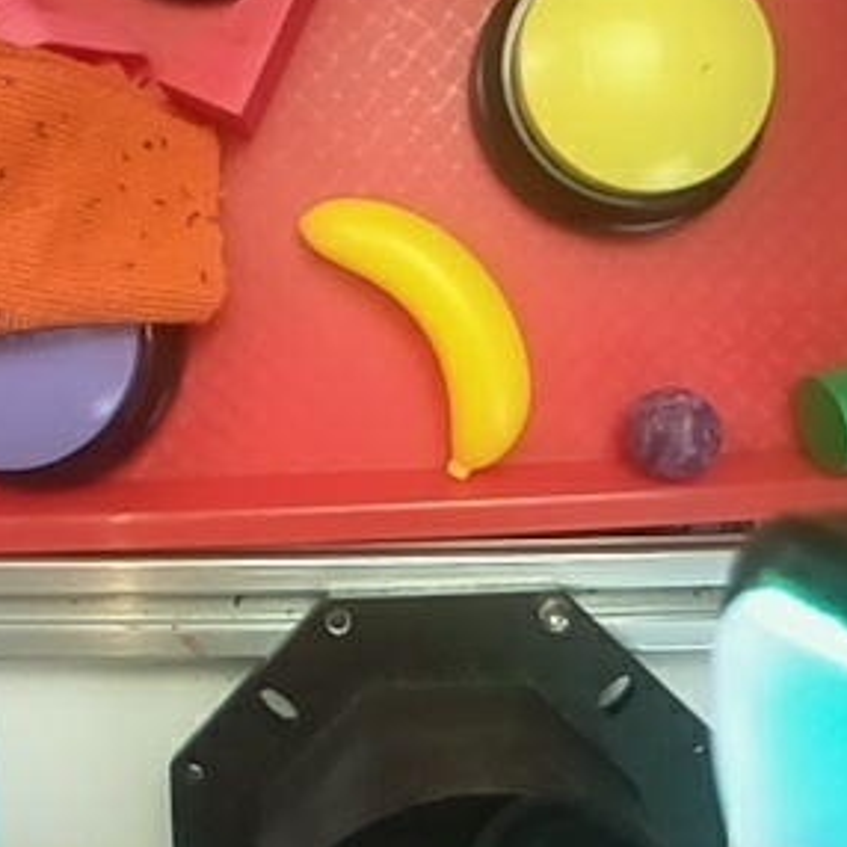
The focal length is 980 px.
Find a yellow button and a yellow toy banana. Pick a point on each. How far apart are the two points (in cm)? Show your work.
Yellow button: at (635, 69), depth ≈ 25.9 cm
Yellow toy banana: at (430, 321), depth ≈ 27.9 cm
Gap in the image plane ≈ 8.6 cm
Depth gap = 27.9 − 25.9 = 2.0 cm
Straight-line distance = √(gap in the image plane² + depth gap²) = √(8.6² + 2.0²) = 8.8 cm
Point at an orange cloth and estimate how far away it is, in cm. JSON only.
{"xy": [19, 188], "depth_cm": 23.6}
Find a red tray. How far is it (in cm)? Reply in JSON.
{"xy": [350, 457], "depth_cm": 29.1}
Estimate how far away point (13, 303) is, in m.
0.243
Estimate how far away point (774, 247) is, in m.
0.294
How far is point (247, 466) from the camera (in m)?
0.291
